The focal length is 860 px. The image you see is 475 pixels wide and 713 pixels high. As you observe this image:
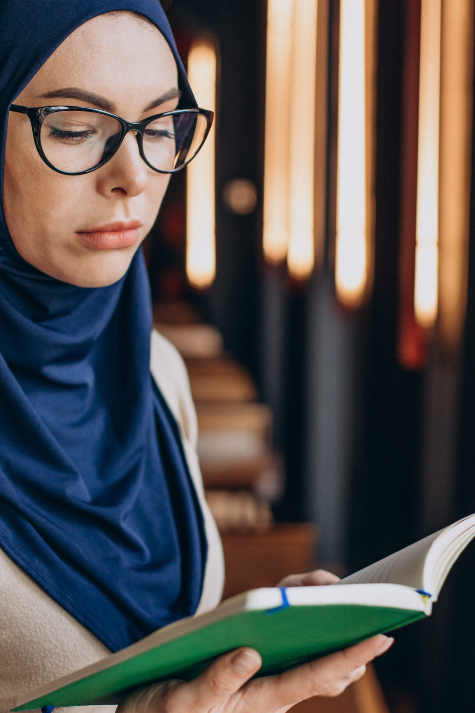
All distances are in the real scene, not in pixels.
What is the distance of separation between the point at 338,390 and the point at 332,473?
37 centimetres

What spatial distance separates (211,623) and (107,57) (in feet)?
1.80

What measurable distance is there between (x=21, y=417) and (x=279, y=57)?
16.8 ft

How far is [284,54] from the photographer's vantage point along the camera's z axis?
5437mm

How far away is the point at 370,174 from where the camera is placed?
284 centimetres

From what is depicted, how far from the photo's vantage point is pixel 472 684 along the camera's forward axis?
6.13 ft

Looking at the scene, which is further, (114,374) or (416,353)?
(416,353)

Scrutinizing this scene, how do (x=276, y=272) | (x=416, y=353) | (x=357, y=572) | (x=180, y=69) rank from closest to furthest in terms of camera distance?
(x=357, y=572) < (x=180, y=69) < (x=416, y=353) < (x=276, y=272)

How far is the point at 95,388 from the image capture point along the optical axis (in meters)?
1.02

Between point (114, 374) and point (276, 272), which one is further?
point (276, 272)

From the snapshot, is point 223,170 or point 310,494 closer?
point 310,494

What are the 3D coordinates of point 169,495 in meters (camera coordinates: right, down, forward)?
(-0.08, 0.17, 1.05)

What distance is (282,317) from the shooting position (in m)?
5.62

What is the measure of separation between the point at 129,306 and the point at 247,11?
6.60 metres

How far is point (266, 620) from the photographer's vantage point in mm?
580

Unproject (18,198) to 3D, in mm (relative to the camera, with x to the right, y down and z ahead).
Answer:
(-218, -157, 851)

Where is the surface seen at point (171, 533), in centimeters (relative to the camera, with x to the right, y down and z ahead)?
(-8, 21, 101)

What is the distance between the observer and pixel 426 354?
7.47 ft

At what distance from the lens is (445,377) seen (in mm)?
2070

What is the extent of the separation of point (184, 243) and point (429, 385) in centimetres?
762

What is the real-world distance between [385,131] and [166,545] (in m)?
2.10

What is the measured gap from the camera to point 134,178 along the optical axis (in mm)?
857

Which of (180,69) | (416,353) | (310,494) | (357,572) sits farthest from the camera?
(310,494)
